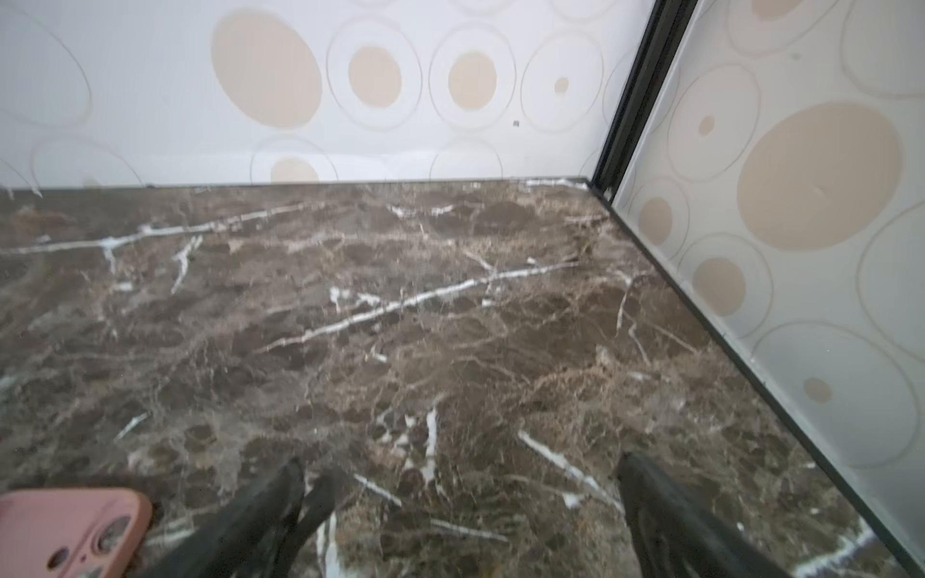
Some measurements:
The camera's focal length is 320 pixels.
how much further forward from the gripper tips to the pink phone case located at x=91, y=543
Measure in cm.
2.3 centimeters
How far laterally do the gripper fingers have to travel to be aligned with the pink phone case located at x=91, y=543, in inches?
6.7 inches left
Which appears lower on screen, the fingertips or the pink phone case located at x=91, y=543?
the pink phone case located at x=91, y=543
